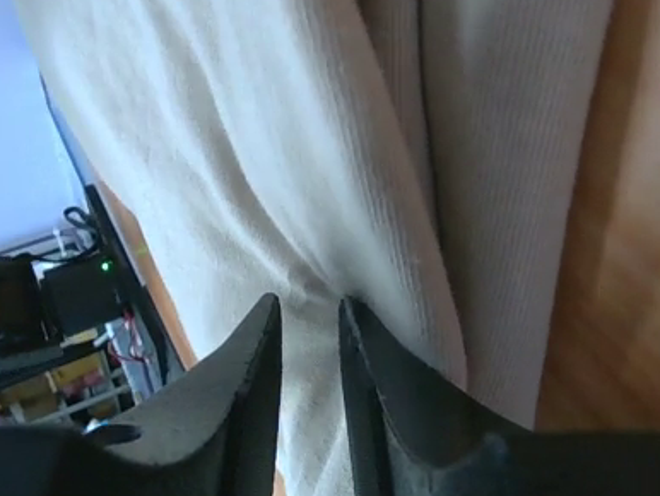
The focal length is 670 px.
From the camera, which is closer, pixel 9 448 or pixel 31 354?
pixel 9 448

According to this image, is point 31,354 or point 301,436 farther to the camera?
point 31,354

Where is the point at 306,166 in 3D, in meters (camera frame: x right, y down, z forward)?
(-0.004, -0.015, 0.123)

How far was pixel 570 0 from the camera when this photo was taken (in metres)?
0.073

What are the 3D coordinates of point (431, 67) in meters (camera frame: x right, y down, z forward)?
(0.016, -0.028, 0.100)

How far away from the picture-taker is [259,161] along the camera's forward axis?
5.46 inches

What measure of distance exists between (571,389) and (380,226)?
38 mm

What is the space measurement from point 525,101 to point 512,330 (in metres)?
0.036

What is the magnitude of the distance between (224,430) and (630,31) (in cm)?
6.1

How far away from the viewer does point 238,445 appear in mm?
74

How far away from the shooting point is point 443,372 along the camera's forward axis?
0.110 m

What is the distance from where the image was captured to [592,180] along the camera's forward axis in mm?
82

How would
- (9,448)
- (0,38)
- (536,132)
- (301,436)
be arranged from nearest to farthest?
(9,448) < (536,132) < (301,436) < (0,38)

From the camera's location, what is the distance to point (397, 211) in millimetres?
105

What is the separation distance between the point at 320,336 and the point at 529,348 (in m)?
0.058

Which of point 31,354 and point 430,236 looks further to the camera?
point 31,354

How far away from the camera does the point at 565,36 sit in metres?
0.076

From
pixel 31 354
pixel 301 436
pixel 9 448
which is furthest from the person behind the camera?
pixel 31 354

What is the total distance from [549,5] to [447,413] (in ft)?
0.164

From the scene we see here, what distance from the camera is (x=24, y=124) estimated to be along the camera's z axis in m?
0.785

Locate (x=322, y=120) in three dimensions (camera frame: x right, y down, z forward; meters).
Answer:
(-0.001, -0.021, 0.110)

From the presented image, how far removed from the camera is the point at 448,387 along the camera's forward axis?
9.3 centimetres

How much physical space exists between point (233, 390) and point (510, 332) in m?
0.043
